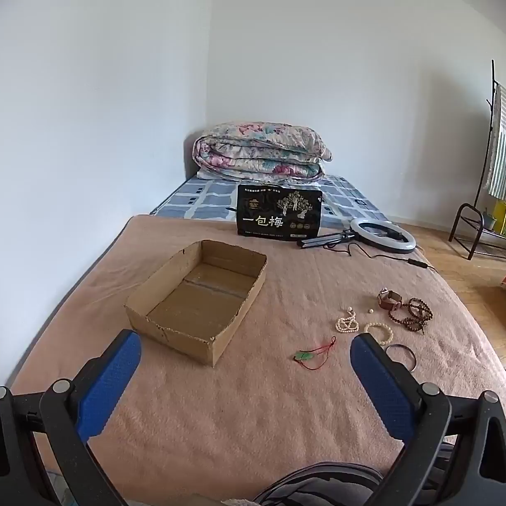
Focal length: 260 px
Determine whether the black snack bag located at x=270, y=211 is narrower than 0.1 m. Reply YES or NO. NO
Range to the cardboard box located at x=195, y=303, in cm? In camera coordinates, the cardboard box located at x=195, y=303 has a depth of 47.5 cm.
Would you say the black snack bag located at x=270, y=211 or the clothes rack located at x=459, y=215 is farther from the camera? Given the black snack bag located at x=270, y=211 and the clothes rack located at x=459, y=215, the farther one from the lens is the clothes rack.
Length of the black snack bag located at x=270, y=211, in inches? In real life, the black snack bag located at x=270, y=211 is about 9.3 in long.
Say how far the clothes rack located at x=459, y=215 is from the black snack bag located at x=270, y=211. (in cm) The clothes rack located at x=459, y=215 and the black snack bag located at x=270, y=211 sit about 191.4 cm from each other.
